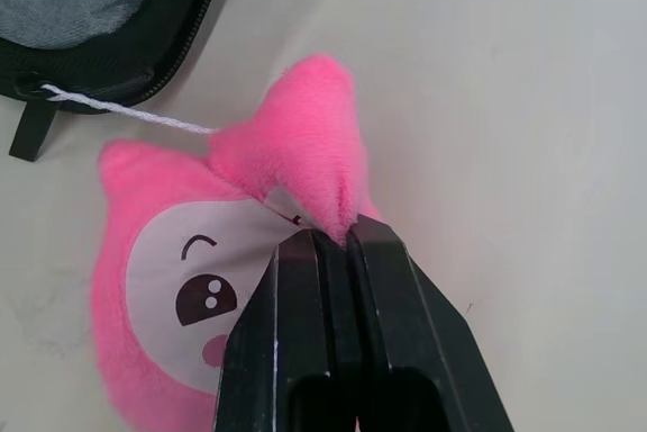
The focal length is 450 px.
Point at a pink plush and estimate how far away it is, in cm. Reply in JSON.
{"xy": [196, 225], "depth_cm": 10.6}
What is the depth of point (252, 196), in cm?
10.8
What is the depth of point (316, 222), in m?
0.091
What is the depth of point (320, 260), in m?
0.080
